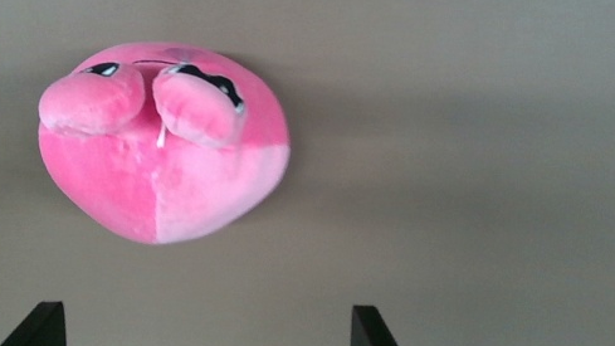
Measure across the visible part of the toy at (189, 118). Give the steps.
Physical size: about 16.5 cm
Opposite edges: (74, 202), (252, 73)
Size in pixels = sqrt((252 - 74)^2 + (202 - 73)^2) = 220 px
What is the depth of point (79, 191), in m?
0.341
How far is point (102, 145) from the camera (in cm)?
30.6
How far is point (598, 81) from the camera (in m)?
0.425
